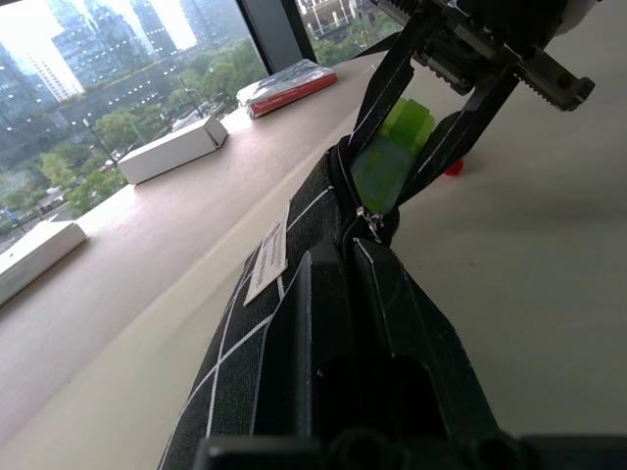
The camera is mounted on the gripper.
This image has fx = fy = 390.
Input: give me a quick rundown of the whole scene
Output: Black gripper fingers are at a dark zippered pouch with white grid lines, and a second gripper reaches in from the top around a bright green object at the pouch opening. Some white boxes and a plastic-wrapped red and white item sit along the window ledge. Trees and city buildings are visible outside.
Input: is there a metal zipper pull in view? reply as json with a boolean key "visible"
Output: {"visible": true}
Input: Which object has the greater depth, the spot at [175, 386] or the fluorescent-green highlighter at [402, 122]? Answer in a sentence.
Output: The spot at [175, 386] lies farther out.
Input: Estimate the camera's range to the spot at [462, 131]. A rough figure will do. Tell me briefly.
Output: 160 mm from the camera.
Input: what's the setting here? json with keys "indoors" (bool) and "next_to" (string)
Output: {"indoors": true, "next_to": "large window"}
